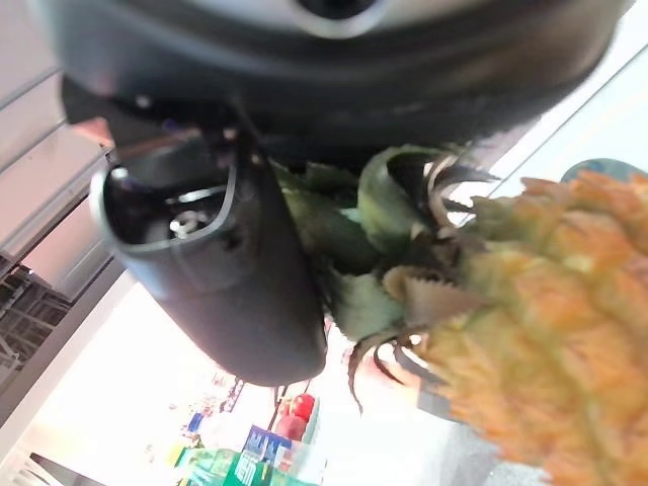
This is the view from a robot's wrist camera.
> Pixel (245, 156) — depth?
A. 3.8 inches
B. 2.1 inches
B.
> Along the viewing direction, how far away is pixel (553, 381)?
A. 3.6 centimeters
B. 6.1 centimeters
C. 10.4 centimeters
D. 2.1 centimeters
B.
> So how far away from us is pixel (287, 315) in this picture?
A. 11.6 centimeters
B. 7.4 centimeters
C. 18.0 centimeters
B.
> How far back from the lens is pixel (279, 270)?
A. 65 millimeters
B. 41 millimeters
A.
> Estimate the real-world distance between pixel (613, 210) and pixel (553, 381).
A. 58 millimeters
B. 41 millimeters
B.
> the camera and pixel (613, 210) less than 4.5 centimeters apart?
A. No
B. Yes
A.
